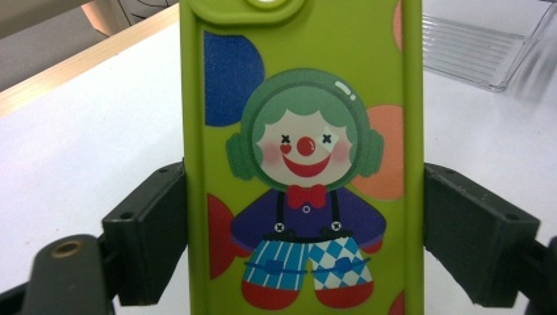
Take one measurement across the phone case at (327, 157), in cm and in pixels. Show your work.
True span ≈ 6.9 cm
Opposite edges: (184, 157), (422, 157)
Apparent span = 422 - 184 = 238 px
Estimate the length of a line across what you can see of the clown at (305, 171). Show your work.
True span ≈ 5.9 cm
Opposite edges: (302, 69), (309, 274)
Apparent span = √((309 - 302)² + (274 - 69)²) = 205 px
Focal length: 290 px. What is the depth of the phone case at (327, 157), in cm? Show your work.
Depth = focal length × true span / apparent span = 290 × 6.9 / 238 = 8.4 cm
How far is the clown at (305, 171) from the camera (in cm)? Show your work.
Depth = focal length × true span / apparent span = 290 × 5.9 / 205 = 8.3 cm
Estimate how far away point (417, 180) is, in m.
0.08
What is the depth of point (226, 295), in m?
0.08
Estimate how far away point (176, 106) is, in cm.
26.6
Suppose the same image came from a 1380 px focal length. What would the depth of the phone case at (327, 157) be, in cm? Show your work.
Depth = focal length × true span / apparent span = 1380 × 6.9 / 238 = 40.0 cm
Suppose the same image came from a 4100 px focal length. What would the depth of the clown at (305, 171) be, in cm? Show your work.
Depth = focal length × true span / apparent span = 4100 × 5.9 / 205 = 118.0 cm
